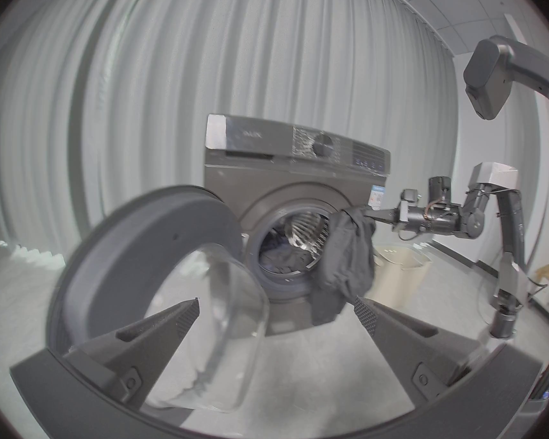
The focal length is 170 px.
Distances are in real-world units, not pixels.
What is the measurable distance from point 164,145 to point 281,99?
0.710 m

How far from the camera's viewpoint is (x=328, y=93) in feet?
2.883

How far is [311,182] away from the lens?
17.99 inches

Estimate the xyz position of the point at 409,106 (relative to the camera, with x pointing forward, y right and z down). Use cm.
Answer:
(102.9, 119.9, -99.8)

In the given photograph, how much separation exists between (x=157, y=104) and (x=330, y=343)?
1488 mm

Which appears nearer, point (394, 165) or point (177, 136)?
point (177, 136)

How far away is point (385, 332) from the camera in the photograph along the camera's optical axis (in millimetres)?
64

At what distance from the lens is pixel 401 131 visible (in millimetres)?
1098

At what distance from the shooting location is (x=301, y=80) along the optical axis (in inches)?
32.26

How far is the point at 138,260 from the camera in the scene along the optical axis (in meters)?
0.117

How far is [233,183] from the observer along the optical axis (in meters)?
0.401

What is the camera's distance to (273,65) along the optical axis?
0.755m

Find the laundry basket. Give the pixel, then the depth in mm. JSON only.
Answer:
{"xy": [402, 267], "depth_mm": 739}

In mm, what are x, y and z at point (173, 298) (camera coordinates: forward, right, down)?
(164, -117, 92)

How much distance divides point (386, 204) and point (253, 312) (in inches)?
58.25

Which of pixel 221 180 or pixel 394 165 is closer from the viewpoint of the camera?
pixel 221 180

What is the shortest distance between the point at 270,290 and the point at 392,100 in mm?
1613
